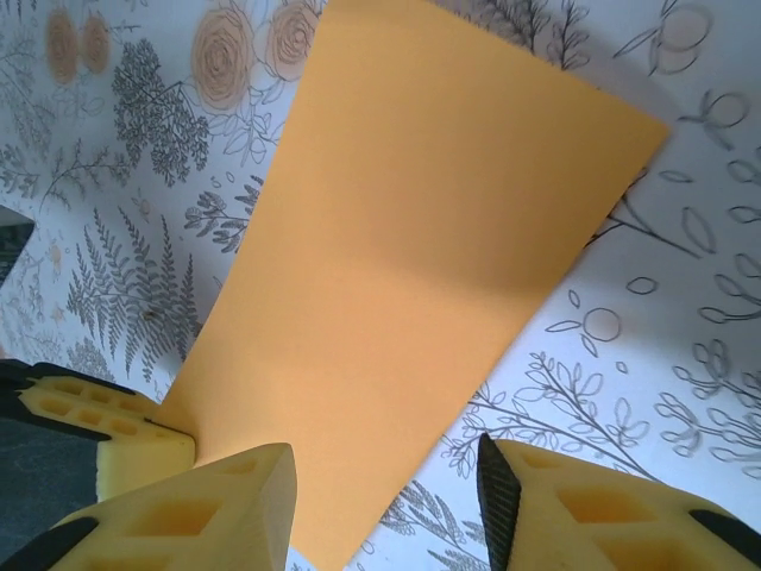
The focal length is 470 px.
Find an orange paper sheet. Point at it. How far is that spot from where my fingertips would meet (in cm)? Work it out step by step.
Where the fingertips would meet: pixel (389, 462), depth ≈ 9.3 cm
Orange paper sheet: pixel (447, 169), depth ≈ 13.0 cm
Forward = object depth − fingertip depth = 13.0 − 9.3 = 3.7 cm
Right of the fingertips ≈ 1.7 cm
Down from the fingertips ≈ -6.8 cm
Distance = √(forward² + right² + down²) = √(3.7² + 1.7² + (-6.8)²) = 7.9 cm
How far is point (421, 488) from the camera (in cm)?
16.2
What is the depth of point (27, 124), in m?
0.305
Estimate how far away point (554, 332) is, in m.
0.127
